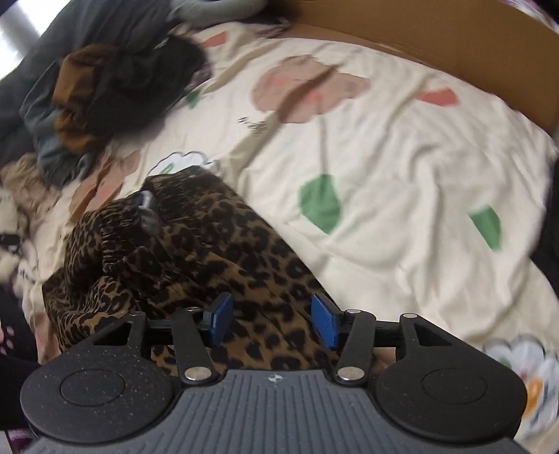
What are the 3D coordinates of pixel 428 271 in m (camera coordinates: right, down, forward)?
(0.135, 0.029, 0.213)

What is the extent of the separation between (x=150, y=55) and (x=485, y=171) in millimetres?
652

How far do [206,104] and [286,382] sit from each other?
0.467 metres

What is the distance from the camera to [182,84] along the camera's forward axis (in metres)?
0.423

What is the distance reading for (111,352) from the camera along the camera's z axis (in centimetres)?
5.6

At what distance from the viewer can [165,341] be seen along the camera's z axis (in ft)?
0.263

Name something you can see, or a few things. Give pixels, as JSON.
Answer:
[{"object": "leopard-print garment", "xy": [195, 244]}]

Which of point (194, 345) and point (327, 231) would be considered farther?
point (327, 231)

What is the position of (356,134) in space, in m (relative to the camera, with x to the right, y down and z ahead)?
(0.095, -0.136, 0.303)

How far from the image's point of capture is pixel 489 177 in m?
0.231

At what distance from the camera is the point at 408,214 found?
243mm

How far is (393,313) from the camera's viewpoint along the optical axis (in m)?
0.208

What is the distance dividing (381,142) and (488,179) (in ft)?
0.476

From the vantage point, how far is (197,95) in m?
0.420

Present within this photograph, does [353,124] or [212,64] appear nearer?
[353,124]

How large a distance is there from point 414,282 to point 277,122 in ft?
0.937

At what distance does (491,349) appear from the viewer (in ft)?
0.522

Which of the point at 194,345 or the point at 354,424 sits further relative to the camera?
the point at 194,345
